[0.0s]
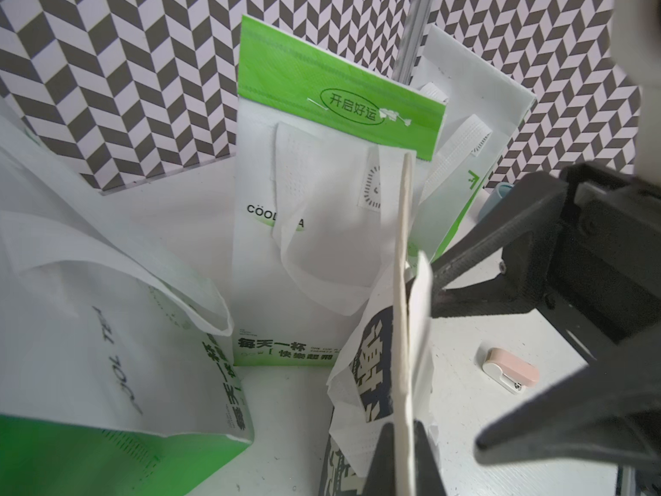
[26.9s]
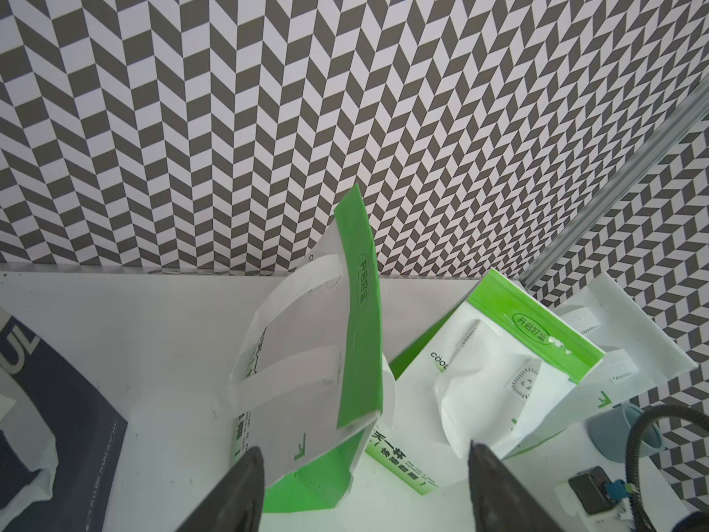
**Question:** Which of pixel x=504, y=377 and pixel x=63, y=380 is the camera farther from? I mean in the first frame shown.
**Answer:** Pixel x=504, y=377.

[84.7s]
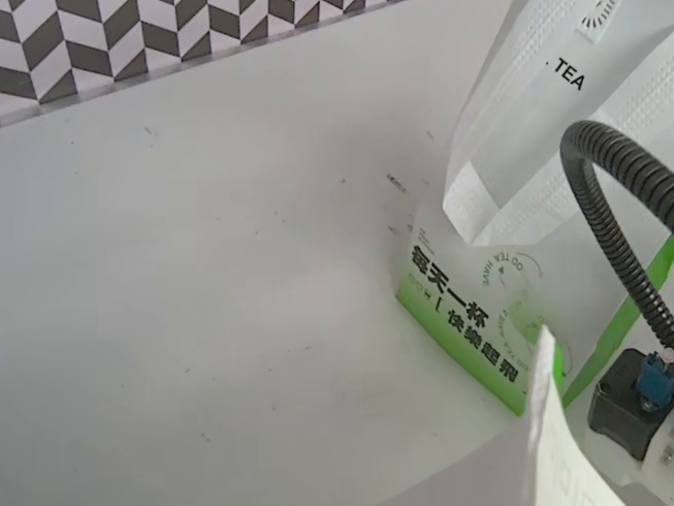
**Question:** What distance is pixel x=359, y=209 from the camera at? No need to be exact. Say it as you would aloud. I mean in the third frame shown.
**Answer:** Forty-eight centimetres.

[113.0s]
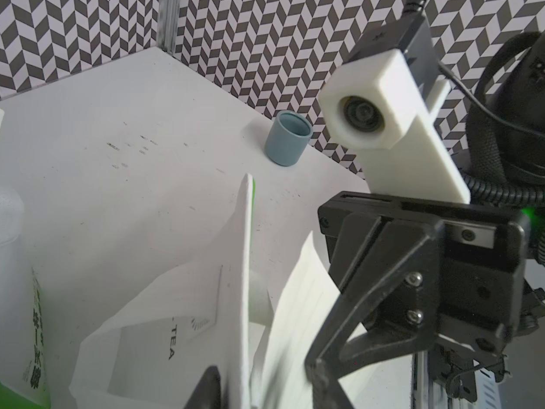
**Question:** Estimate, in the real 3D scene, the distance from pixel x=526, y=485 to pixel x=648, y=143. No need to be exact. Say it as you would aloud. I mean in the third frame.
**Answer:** Twenty-one centimetres.

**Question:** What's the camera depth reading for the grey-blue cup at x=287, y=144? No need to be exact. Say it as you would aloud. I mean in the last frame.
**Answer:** Fifty-four centimetres.

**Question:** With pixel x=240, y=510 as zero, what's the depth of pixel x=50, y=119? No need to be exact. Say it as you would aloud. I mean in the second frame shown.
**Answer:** Twenty-five centimetres.

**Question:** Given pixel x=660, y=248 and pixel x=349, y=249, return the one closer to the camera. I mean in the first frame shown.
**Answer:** Pixel x=660, y=248.

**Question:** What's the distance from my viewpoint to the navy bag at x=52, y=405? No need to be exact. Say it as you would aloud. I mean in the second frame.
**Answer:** Twenty-one centimetres.

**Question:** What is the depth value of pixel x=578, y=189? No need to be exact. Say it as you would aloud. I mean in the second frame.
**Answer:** Sixty-two centimetres.

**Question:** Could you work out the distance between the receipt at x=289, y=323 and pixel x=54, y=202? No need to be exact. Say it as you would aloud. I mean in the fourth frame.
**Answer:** Thirty-seven centimetres.

